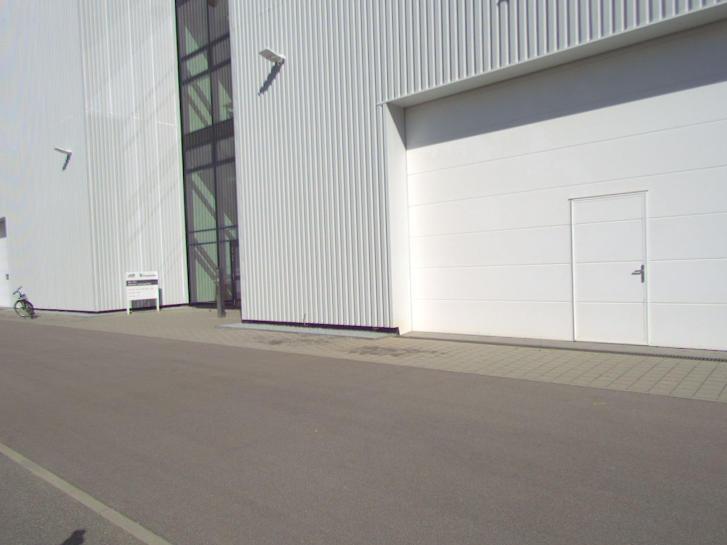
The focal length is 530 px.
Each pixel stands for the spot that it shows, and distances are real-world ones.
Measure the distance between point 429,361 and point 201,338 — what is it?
19.3 ft

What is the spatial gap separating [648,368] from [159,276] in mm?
18006

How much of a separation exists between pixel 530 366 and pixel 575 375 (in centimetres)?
72

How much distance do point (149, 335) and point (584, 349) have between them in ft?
31.6

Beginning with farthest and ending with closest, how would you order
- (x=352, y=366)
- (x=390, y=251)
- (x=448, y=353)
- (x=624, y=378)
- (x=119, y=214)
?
(x=119, y=214), (x=390, y=251), (x=448, y=353), (x=352, y=366), (x=624, y=378)

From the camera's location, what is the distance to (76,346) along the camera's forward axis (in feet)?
37.5

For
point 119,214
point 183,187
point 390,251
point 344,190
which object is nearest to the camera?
point 390,251

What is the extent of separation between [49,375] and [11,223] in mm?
19668

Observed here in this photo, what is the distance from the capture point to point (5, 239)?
2637 cm

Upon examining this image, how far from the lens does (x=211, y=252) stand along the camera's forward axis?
73.8 feet

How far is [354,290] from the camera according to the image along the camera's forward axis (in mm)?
10868

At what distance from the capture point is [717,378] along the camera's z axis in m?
6.17

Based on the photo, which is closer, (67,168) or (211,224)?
(67,168)

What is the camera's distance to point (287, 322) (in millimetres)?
12140

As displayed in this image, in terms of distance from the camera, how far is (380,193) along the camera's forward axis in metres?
10.4

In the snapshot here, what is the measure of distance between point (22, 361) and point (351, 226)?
6.90m

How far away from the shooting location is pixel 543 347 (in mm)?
8783

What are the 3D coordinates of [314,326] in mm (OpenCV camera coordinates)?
(-1090, 1167, 11764)

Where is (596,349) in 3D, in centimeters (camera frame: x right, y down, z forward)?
(361, 116, 857)

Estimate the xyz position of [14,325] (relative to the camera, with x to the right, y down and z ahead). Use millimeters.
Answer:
(-11847, 1732, 17328)

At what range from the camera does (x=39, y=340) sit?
1291cm

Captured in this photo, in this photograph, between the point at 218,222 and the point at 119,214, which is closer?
the point at 119,214

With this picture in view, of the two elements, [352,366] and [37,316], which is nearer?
[352,366]
